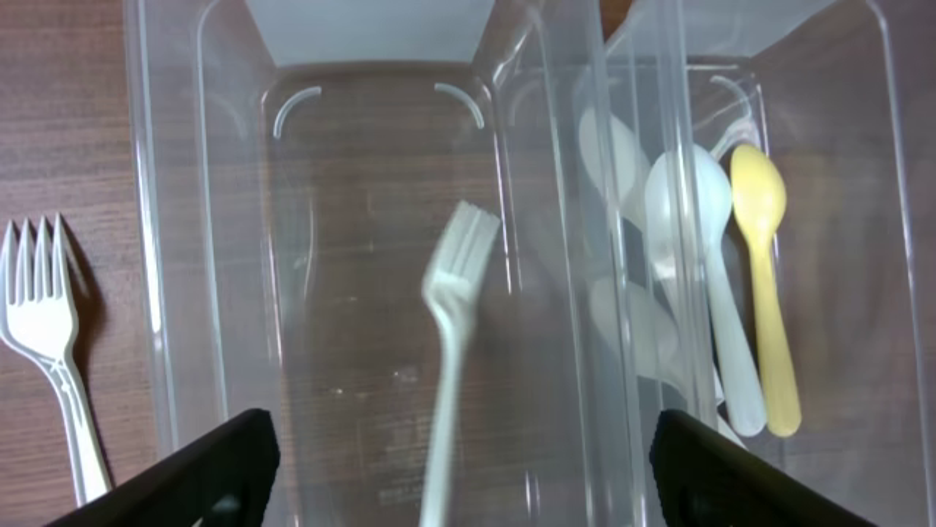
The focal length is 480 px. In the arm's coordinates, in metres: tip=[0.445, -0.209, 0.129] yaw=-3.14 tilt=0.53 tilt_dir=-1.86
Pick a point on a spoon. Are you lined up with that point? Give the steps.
Spoon: pixel (758, 191)
Spot straight below the gripper: (418, 347)
Error right in the image: about 0.180 m
Error up in the image: about 0.082 m
Image right, in the arm's axes = (cos(yaw), sin(yaw)) = (cos(-3.14), sin(-3.14)) = (-1.000, -0.002)
Image up, in the arm's axes = (-sin(yaw), cos(yaw)) = (0.002, -1.000)
Move = error right * image right + error up * image up = 0.180 * (-1.000, -0.002) + 0.082 * (0.002, -1.000) = (-0.180, -0.082) m
Goal = tip + move = (0.445, -0.209) + (-0.180, -0.082) = (0.265, -0.291) m
Distance to move = sqrt((-0.180)^2 + (-0.082)^2) = 0.198 m
Lined up (within 0.02 m)? 0.198 >= 0.02, so no
